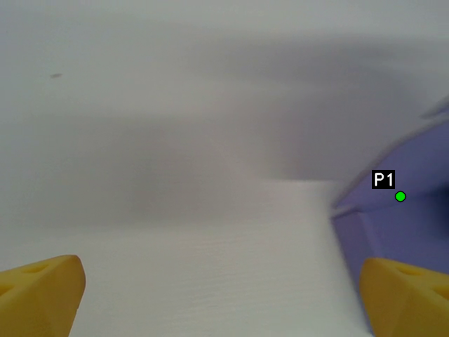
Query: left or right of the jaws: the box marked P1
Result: Right
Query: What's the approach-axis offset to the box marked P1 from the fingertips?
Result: 138 millimetres
